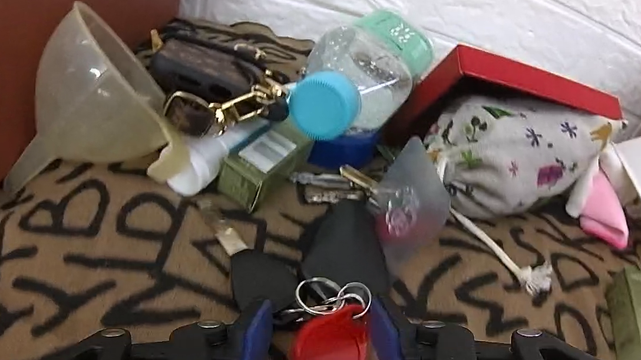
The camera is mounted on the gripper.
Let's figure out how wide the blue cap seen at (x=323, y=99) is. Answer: 0.032 m
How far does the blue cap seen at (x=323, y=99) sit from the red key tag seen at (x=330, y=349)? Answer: 0.108 m
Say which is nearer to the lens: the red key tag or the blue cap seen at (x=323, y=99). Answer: The red key tag
